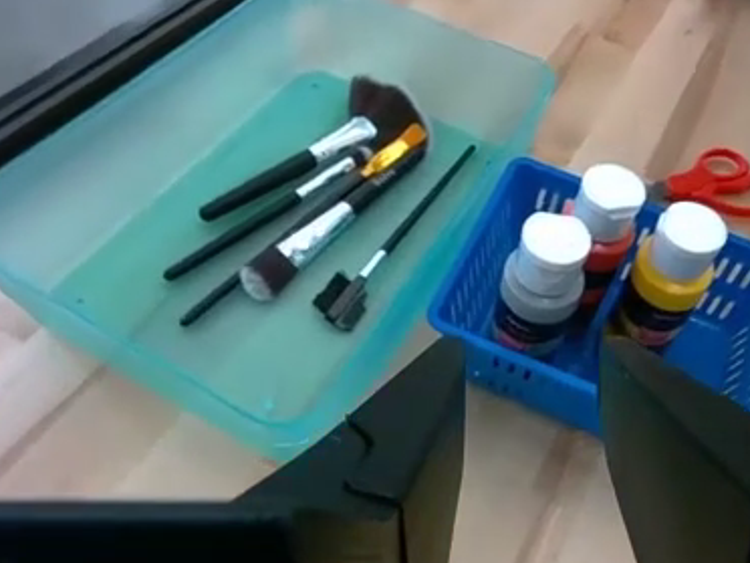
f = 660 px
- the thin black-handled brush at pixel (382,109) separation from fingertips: 33.1 centimetres.
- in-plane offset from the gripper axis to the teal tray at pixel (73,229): 21.5 centimetres left, then 4.8 centimetres down.
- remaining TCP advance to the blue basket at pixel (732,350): 20.2 centimetres.
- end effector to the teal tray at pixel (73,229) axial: 21.6 centimetres.
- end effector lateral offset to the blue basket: 12.2 centimetres right.
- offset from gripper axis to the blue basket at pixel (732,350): 12.2 centimetres right, then 10.8 centimetres down.
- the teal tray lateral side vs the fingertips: Left.
